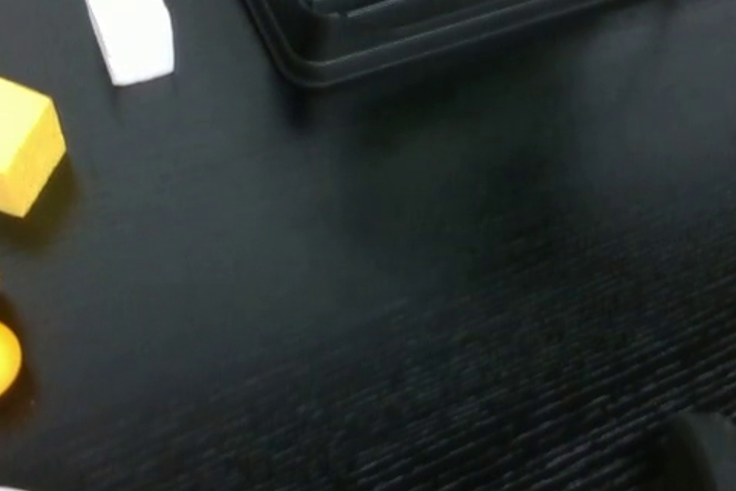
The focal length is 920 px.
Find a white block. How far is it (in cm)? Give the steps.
Location: (124, 0)
Edges: (96, 32), (166, 9)
Size in the image = √((166 - 96)² + (32 - 9)²) = 74 px
Physical size ≈ 3.0 cm
Depth = focal length × physical size / size in the image = 920 × 3.0 / 74 = 37.3 cm
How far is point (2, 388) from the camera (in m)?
0.33
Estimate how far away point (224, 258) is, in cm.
37.8
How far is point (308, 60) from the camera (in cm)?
41.5
